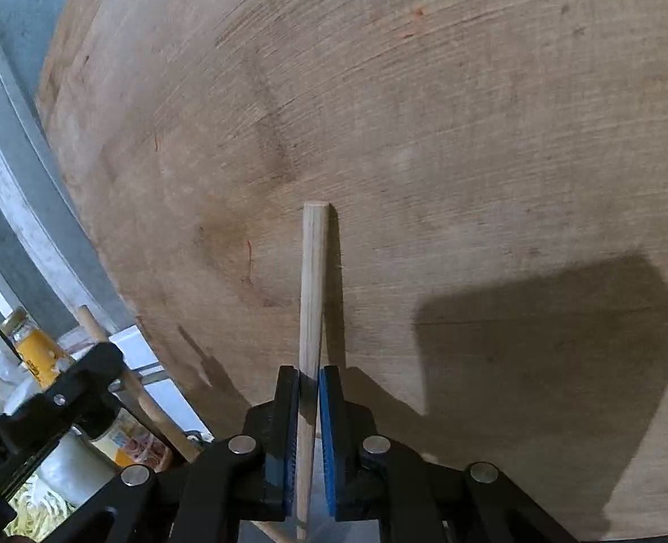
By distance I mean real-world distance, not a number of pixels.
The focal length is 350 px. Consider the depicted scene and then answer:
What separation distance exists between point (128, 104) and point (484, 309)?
0.573ft

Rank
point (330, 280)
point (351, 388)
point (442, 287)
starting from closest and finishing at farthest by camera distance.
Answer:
point (442, 287) < point (330, 280) < point (351, 388)

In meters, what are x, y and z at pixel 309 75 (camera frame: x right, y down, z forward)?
(-0.006, -0.057, 0.091)

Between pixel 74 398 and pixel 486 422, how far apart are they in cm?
17.8

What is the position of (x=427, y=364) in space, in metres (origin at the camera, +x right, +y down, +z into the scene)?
(0.034, 0.033, 0.121)

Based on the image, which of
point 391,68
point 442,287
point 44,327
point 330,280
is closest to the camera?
point 391,68

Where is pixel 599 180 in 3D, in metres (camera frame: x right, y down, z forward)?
(0.064, -0.023, 0.065)

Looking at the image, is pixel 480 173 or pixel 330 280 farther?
pixel 330 280

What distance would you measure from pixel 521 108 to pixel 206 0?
0.348ft

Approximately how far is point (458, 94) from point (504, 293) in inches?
2.19

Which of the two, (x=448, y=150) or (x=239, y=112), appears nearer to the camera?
(x=448, y=150)

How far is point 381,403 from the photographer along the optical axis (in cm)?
14.4

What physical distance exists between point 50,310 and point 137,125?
346 millimetres

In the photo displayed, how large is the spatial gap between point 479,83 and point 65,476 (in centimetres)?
46.7

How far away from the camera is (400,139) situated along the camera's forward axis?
0.290 ft

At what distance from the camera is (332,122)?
0.095 meters

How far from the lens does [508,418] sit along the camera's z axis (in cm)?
11.2

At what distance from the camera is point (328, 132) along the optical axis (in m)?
0.097

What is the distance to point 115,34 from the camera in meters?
0.116

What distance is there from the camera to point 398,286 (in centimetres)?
11.2

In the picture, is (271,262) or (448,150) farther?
(271,262)

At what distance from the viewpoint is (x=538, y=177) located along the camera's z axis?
0.242 ft

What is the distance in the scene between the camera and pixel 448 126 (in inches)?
3.15
